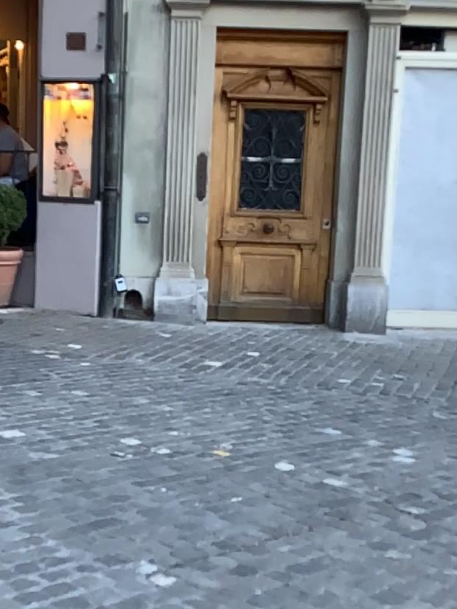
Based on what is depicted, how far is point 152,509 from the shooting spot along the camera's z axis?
13.8ft

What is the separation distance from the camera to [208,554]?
3753 mm

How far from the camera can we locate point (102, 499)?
4322mm

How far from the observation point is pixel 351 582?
358 cm
